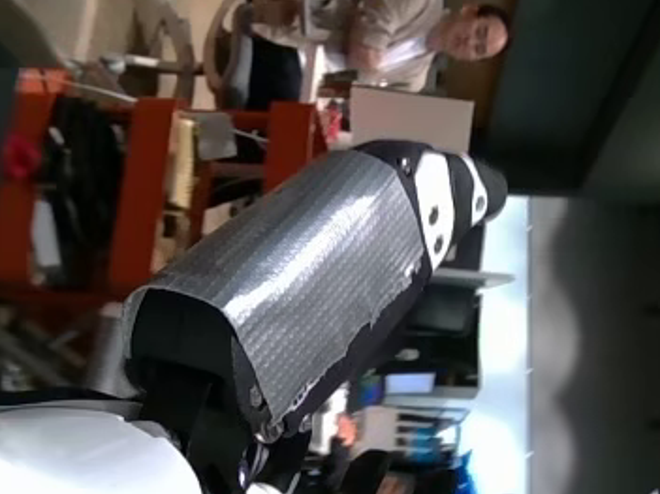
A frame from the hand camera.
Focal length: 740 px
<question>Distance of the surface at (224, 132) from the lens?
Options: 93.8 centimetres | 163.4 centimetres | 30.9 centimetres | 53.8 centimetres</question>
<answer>163.4 centimetres</answer>
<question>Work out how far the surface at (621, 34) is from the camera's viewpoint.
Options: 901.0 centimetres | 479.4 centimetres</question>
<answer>479.4 centimetres</answer>
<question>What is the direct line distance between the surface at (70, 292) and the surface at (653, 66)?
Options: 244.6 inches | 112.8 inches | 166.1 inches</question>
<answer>166.1 inches</answer>
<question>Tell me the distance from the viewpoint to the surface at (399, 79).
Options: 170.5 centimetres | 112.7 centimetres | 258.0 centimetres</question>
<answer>258.0 centimetres</answer>
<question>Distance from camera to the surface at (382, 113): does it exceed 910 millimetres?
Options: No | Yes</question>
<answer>Yes</answer>
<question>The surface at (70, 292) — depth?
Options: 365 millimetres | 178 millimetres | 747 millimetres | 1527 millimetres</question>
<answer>1527 millimetres</answer>
